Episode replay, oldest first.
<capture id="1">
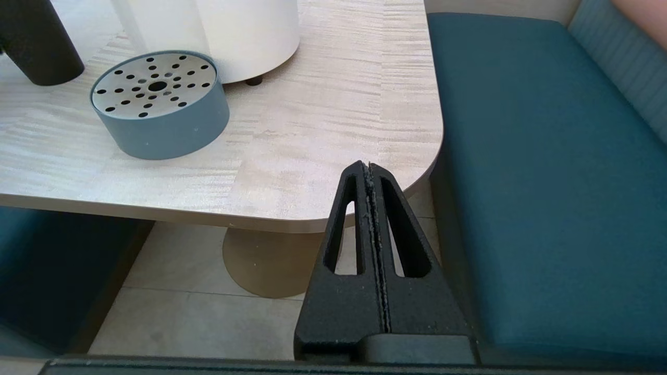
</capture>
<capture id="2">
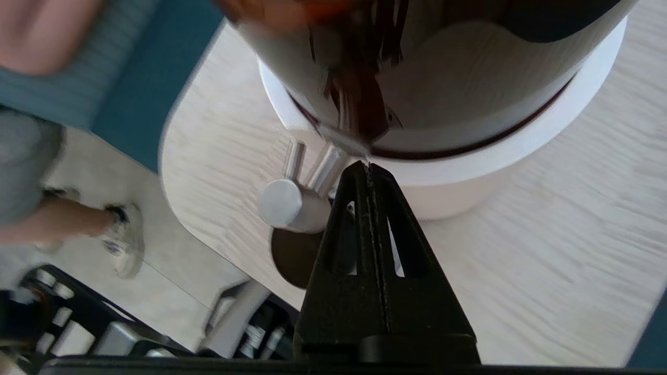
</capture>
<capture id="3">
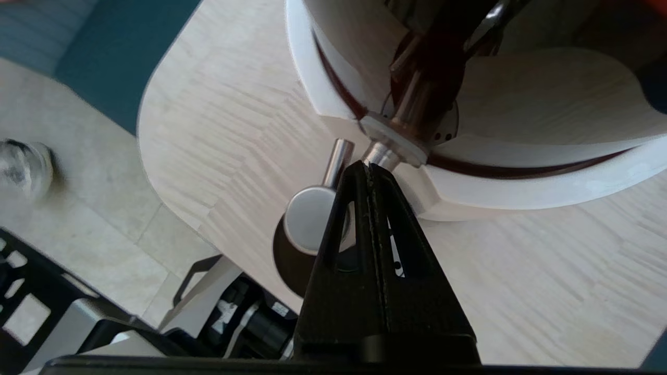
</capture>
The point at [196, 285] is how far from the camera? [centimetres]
98.4 centimetres
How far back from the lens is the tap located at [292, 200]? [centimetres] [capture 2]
16.7 centimetres
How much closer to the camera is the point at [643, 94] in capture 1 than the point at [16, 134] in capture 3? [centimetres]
56.7 centimetres
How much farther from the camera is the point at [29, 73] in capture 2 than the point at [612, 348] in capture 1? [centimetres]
33.4 centimetres
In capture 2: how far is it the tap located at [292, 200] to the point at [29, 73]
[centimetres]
104.9 centimetres
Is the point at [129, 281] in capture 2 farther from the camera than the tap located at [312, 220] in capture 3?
yes
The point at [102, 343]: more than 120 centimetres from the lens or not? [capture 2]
no
